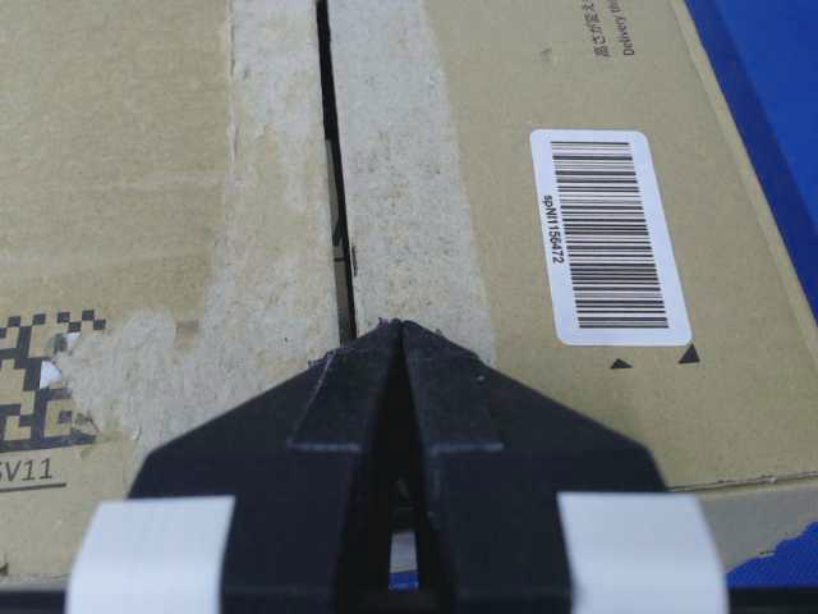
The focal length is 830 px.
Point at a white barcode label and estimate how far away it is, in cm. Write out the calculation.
Pixel: (615, 282)
Edge pixels: (545, 246), (665, 229)
Apparent span = sqrt((665 - 545)^2 + (246 - 229)^2) = 121 px
Physical span ≈ 2.7 cm
Depth = focal length * physical span / apparent span = 830 * 2.7 / 121 = 18.5 cm
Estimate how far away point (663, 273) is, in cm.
17.1
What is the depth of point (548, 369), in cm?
15.9
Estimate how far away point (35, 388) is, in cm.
15.3
